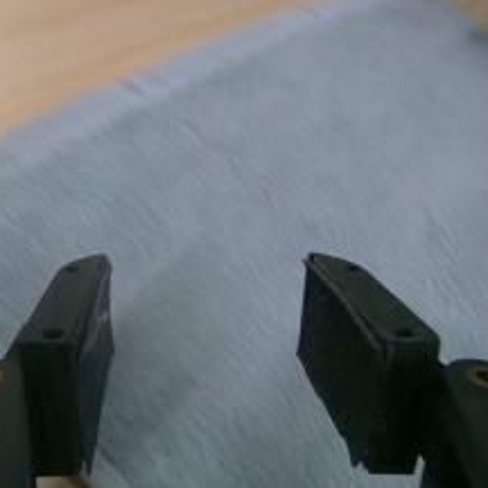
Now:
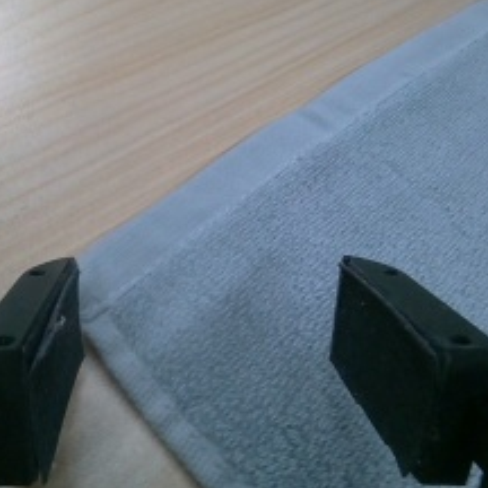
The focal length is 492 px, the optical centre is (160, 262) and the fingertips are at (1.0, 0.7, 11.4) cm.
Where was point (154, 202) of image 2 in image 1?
out of view
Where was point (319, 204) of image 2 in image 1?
[121, 153]
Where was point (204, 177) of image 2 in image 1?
[23, 127]
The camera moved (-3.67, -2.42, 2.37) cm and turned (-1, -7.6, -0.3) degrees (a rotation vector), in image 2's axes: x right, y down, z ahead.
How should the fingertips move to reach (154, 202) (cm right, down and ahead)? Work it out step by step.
Match in image 1: out of view, so can't triangulate
Depth by eye ≈ 14.7 cm
Right of the camera = (x − centre x) × depth / focal length = (154 − 160) × 14.7 / 492 = -0.2 cm
Down from the camera = (y − centre y) × depth / focal length = (202 − 262) × 14.7 / 492 = -1.8 cm
Offset = (right, down, depth) − fingertips = (-0.2, -1.8, 14.7) − (1.0, 0.7, 11.4) = (-1.2, -2.5, 3.3) cm
Is that point where the fingertips would close? no
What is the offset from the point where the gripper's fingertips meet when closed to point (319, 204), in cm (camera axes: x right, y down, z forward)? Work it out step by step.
Match in image 1: (121, 153)
Lens distortion: small
With the camera's turn undone = (121, 153) rotated by (1, 7.6, 0.3) degrees = (187, 144)
Parallax in x = 187 − 319 = -132 px
Pixels from centre = 187 − 160 = 27 px
Depth = (focal length × move right − pixels from centre × move ahead) / parallax = (492 × (-3.67) − 27 × 2.37) / (-132) = (-1805.64 − 63.99) / (-132) = -1869.63 / (-132) = 14.2 cm
Right of the camera = (x − centre x) × depth / focal length = (319 − 160) × 14.2 / 492 = 4.6 cm
Down from the camera = (y − centre y) × depth / focal length = (204 − 262) × 14.2 / 492 = -1.7 cm
Offset = (right, down, depth) − fingertips = (4.6, -1.7, 14.2) − (1.0, 0.7, 11.4) = (3.6, -2.4, 2.8) cm
Is that point where the fingertips would close? no
